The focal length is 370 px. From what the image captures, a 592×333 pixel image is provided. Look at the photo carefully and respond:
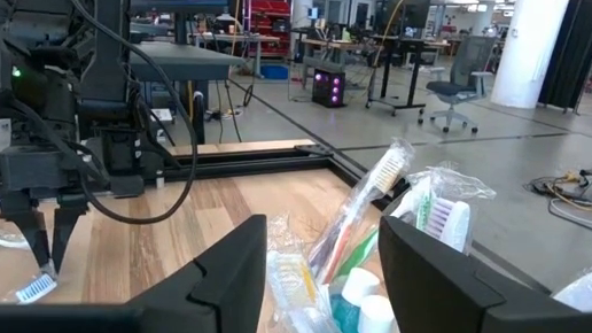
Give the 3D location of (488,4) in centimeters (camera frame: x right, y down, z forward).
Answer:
(283.9, -239.7, 551.0)

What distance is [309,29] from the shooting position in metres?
5.546

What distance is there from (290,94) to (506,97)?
10.830 ft

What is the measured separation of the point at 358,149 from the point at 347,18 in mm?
2800

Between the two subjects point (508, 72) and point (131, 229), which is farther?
point (508, 72)

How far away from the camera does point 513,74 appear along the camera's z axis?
5.606 meters

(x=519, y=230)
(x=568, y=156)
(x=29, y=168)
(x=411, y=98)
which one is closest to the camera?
(x=29, y=168)

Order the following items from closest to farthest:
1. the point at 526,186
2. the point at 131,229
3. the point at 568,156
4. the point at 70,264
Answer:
the point at 70,264 → the point at 131,229 → the point at 526,186 → the point at 568,156

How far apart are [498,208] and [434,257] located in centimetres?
302.0

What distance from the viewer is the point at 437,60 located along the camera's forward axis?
18.861 feet

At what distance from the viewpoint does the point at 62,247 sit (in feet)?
1.194

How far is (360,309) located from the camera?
0.787 ft

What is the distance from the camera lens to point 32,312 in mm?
35

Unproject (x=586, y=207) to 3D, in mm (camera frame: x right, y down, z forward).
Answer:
(2203, 309, 2835)

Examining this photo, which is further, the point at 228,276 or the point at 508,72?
the point at 508,72

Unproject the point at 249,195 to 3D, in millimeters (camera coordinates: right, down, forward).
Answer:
(-74, 47, 591)

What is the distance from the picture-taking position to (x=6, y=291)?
352 mm

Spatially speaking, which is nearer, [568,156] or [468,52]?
[568,156]

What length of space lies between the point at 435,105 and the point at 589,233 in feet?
10.803

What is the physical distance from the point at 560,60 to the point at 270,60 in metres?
4.410

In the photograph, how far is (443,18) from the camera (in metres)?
5.565

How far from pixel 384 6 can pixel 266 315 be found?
535.5 centimetres

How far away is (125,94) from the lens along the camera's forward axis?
521 mm
